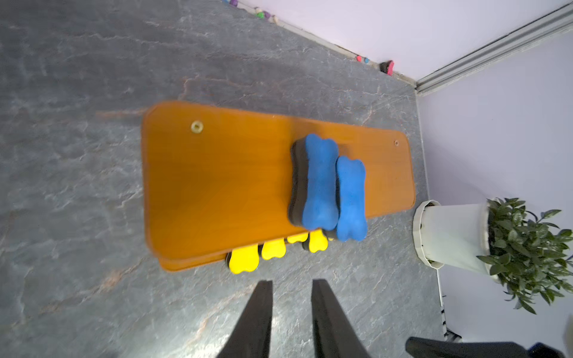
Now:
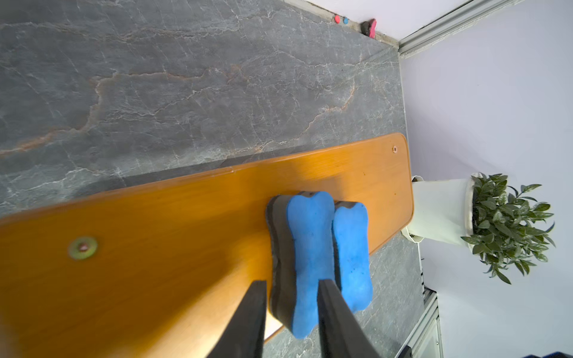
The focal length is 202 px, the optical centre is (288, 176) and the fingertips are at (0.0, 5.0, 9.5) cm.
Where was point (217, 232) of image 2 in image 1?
[260, 149]
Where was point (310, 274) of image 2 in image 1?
[317, 187]
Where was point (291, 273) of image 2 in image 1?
[304, 182]
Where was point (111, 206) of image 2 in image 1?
[211, 111]
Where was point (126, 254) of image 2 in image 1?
[214, 139]
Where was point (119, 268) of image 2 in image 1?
[210, 145]
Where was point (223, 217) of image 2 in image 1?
[264, 141]
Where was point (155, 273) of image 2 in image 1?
[226, 156]
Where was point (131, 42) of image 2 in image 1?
[209, 58]
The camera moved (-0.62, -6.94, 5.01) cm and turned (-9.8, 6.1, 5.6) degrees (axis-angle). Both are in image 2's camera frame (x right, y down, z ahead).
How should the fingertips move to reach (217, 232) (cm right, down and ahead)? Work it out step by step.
Same point in image 1: (260, 149)
Lens distortion: small
Corrected for the turn = (260, 149) rotated by (9.8, -6.1, -5.6) degrees = (232, 116)
Parallax in y = 116 − 232 = -116 px
Pixels from centre = 116 − 176 = -60 px
Depth = (focal length × move down − pixels from centre × move ahead) / parallax = (202 × (-6.94) − (-60) × 5.01) / (-116) = (-1401.88 − (-300.6)) / (-116) = -1101.28 / (-116) = 9.5 cm
Right of the camera = (x − centre x) × depth / focal length = (217 − 288) × 9.5 / 202 = -3.3 cm
Down from the camera = (y − centre y) × depth / focal length = (232 − 176) × 9.5 / 202 = 2.6 cm
From the fingertips = (right, down, depth) − fingertips = (-3.3, 2.6, 9.5) − (0.0, 5.0, 9.5) = (-3.3, -2.4, 0.0) cm
Between the fingers? no
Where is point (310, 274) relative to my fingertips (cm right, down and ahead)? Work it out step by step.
Same point in image 1: (317, 187)
Lens distortion: small
Corrected for the turn = (317, 187) rotated by (9.8, -6.1, -5.6) degrees = (295, 151)
Parallax in y = 151 − 274 = -123 px
Pixels from centre = 151 − 176 = -25 px
Depth = (focal length × move down − pixels from centre × move ahead) / parallax = (202 × (-6.94) − (-25) × 5.01) / (-123) = (-1401.88 − (-125.25)) / (-123) = -1276.63 / (-123) = 10.4 cm
Right of the camera ≈ 1.1 cm
Down from the camera ≈ 4.7 cm
From the fingertips = (right, down, depth) − fingertips = (1.1, 4.7, 10.4) − (0.0, 5.0, 9.5) = (1.1, -0.3, 0.9) cm
Between the fingers? maybe
